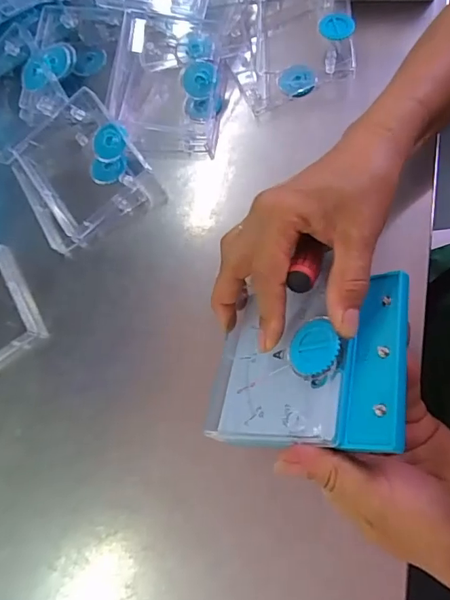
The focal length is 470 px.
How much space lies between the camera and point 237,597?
0.321 m

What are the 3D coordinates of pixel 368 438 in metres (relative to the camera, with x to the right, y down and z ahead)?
(0.073, 0.065, 0.234)

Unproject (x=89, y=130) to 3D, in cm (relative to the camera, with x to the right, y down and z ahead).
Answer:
(-12.0, -16.1, 43.7)

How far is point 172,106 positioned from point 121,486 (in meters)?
0.327

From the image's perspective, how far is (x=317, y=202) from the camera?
248 mm

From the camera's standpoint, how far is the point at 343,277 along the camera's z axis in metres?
0.248

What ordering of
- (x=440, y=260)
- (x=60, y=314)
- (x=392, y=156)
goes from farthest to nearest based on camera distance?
(x=440, y=260)
(x=60, y=314)
(x=392, y=156)

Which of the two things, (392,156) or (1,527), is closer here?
(392,156)

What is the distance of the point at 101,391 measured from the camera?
37.3 centimetres

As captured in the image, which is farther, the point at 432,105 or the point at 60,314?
the point at 60,314

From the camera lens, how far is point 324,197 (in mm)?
248

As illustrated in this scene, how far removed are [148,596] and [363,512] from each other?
0.541 ft

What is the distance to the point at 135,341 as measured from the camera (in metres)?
0.376

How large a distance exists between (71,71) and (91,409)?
0.310m

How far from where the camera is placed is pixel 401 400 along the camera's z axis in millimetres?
236

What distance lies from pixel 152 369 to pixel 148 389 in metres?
0.014

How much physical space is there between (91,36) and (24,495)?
1.293 feet

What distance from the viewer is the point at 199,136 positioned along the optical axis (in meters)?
0.402

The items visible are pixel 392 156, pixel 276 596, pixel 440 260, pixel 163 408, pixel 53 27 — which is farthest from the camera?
pixel 440 260

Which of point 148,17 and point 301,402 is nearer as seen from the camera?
point 301,402

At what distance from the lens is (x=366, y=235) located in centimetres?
24.7

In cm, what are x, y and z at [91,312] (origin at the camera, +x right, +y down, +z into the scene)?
(-10.0, 0.4, 39.2)

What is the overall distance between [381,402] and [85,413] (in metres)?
0.223
